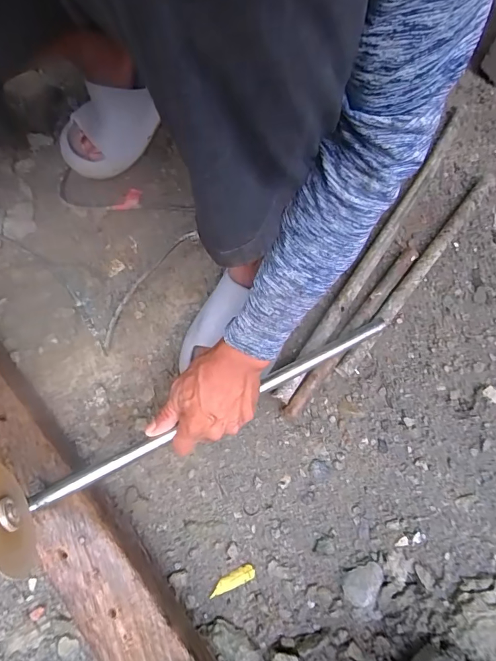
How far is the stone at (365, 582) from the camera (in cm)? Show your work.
Edge pixels: (366, 563), (366, 608)
Physical span: about 5.3 cm
Span in the image = 608 - 563 = 45 px
Focal length: about 390 px
Depth = focal length * physical span / span in the image = 390 * 5.3 / 45 = 45.9 cm
